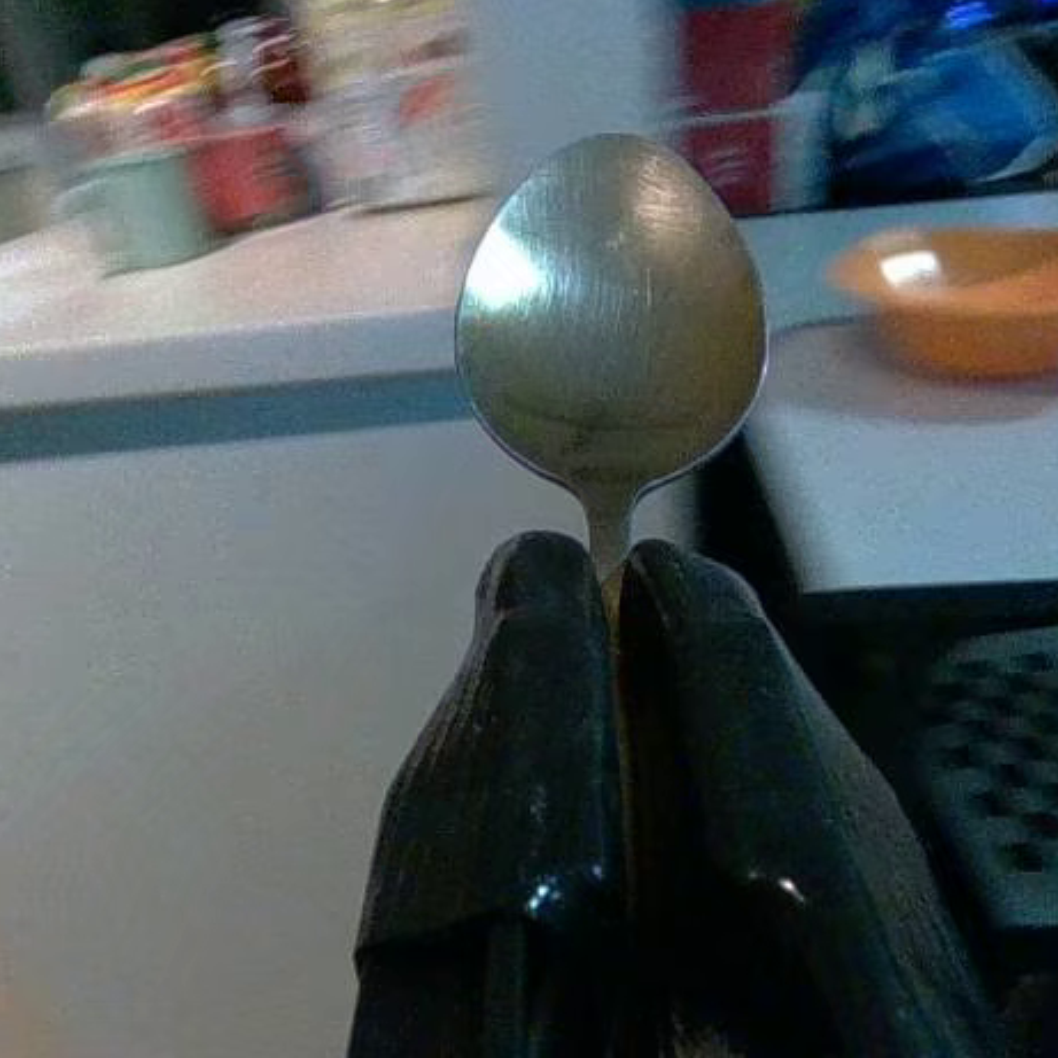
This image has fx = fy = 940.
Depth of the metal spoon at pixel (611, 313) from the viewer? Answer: ~4.8 in
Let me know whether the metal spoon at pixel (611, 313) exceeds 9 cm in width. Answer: No
